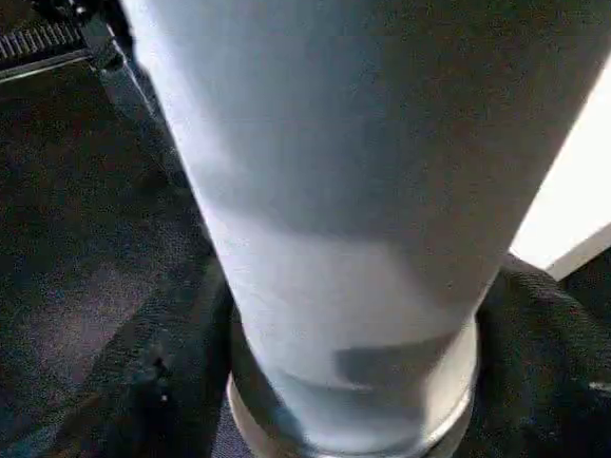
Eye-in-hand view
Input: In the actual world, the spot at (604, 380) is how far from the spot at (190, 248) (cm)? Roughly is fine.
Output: Estimated: 16 cm.
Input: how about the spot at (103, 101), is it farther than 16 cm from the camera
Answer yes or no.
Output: yes
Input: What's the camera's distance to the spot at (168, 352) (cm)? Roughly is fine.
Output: The depth is 7 cm.
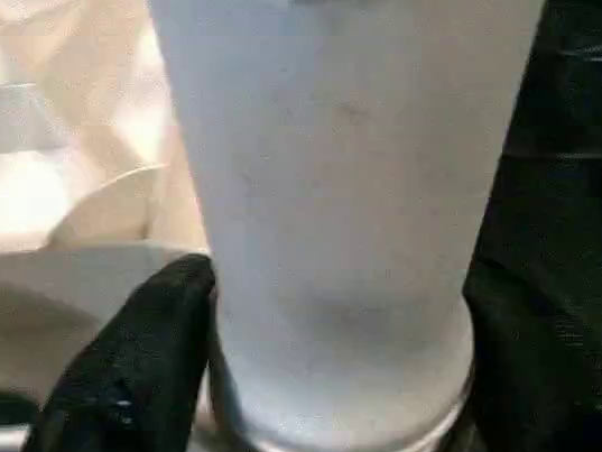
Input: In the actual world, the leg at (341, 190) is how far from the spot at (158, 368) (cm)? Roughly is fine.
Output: Estimated: 4 cm.
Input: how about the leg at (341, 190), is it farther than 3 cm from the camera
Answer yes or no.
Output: yes
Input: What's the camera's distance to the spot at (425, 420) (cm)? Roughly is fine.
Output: The depth is 8 cm.
